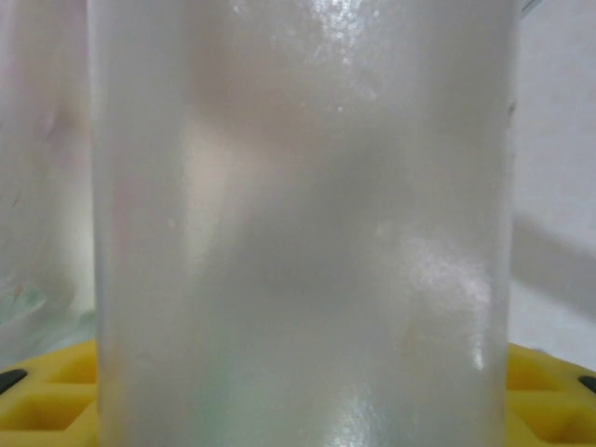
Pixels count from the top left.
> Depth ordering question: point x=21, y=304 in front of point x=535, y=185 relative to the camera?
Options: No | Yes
Yes
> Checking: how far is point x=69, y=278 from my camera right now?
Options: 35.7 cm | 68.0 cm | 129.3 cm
35.7 cm
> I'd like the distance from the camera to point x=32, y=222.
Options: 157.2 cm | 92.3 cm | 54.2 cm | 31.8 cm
31.8 cm
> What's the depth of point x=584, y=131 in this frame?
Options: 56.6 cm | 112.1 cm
56.6 cm
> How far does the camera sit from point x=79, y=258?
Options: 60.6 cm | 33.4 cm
33.4 cm
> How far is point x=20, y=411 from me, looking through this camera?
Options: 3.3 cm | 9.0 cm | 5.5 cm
5.5 cm
